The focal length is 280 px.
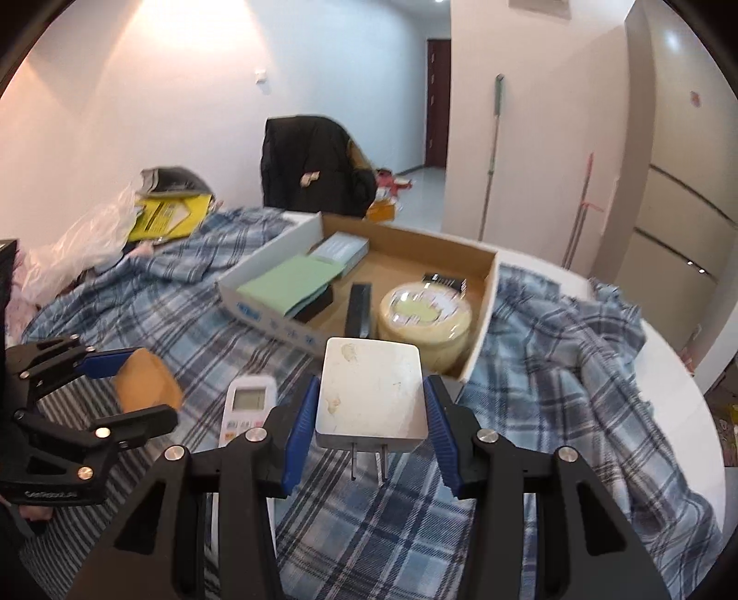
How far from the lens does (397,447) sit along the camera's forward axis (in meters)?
0.11

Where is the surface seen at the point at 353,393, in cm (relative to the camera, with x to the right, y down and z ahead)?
(-0.6, 3.5, 11.3)

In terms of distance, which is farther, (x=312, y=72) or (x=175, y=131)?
(x=312, y=72)

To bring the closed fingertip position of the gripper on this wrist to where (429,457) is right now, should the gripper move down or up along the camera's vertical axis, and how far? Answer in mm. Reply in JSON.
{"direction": "down", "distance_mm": 63}

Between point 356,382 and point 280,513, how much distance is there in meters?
0.11

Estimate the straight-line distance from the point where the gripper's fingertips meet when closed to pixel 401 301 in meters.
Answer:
0.10

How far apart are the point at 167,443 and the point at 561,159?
163.9 centimetres

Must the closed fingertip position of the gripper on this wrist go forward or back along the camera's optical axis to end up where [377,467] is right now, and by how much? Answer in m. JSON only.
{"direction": "forward", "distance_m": 0.034}

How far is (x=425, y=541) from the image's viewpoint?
0.12 meters

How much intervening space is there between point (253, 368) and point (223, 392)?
35mm

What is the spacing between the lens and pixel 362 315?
0.22 metres

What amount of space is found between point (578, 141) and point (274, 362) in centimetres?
155.2

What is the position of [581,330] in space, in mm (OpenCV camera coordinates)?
(210, 22, 220)

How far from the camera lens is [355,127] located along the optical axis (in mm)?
2457

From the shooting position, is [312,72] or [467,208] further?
[312,72]

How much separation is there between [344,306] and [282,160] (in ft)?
4.43

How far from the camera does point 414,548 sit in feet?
0.39

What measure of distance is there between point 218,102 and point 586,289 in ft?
6.70

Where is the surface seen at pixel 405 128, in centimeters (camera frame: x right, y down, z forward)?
(49.7, -238.1, 319.9)

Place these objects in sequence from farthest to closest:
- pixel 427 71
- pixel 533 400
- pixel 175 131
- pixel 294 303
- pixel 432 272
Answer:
pixel 427 71, pixel 175 131, pixel 432 272, pixel 294 303, pixel 533 400

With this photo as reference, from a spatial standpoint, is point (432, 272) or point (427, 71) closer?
point (432, 272)

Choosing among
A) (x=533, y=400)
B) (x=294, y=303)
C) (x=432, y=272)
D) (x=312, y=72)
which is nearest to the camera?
(x=533, y=400)

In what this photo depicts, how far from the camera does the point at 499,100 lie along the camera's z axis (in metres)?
1.02

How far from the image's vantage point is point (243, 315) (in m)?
0.26

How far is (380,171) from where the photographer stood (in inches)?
105.82

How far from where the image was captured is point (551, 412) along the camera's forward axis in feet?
0.59

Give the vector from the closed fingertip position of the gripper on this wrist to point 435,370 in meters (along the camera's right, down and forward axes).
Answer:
(0.048, 0.009, 0.068)
